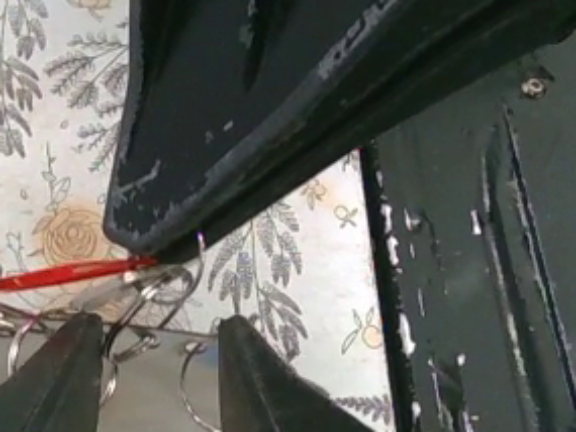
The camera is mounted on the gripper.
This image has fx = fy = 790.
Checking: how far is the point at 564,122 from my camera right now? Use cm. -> Around 36.1 centimeters.
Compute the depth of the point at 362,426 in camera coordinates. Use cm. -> Around 9.4 centimeters.
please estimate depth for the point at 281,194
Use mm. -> Around 129 millimeters.
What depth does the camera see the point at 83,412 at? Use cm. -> Around 11.5 centimeters.
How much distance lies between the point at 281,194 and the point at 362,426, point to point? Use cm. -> Around 4.6 centimeters.
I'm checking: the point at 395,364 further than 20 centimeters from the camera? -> Yep.
